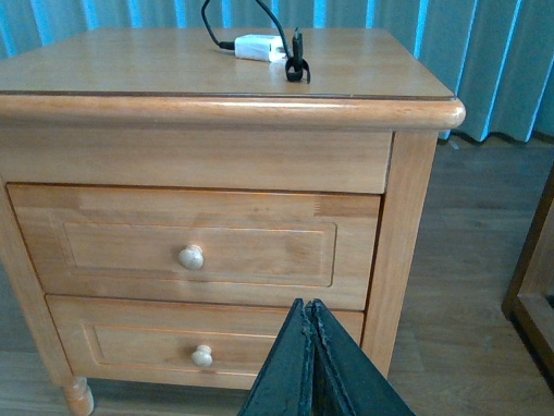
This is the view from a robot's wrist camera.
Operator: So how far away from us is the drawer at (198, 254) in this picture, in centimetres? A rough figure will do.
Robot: 43cm
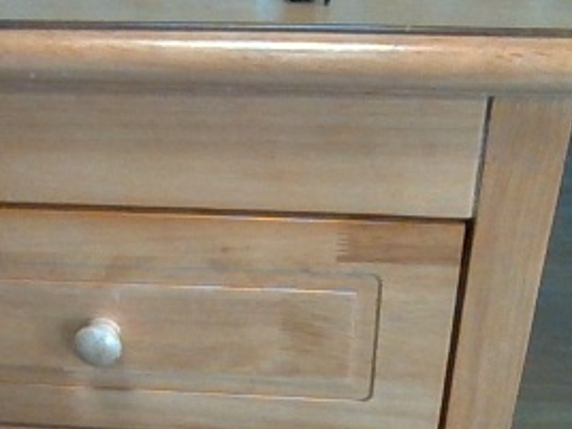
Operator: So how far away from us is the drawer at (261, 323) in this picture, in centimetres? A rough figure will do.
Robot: 45cm
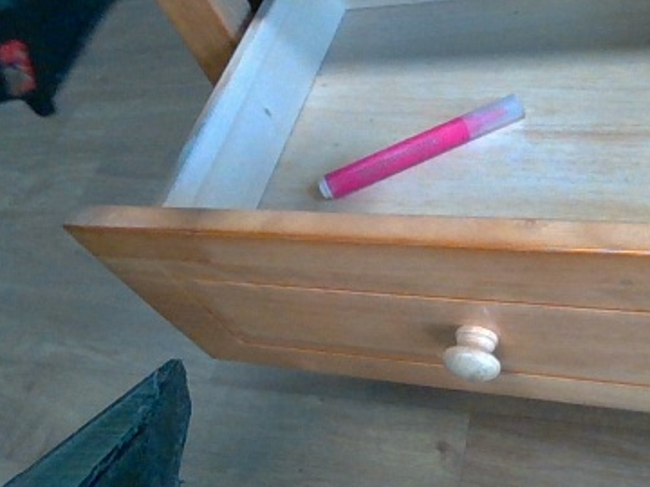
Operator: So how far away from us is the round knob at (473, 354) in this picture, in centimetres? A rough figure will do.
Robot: 30cm
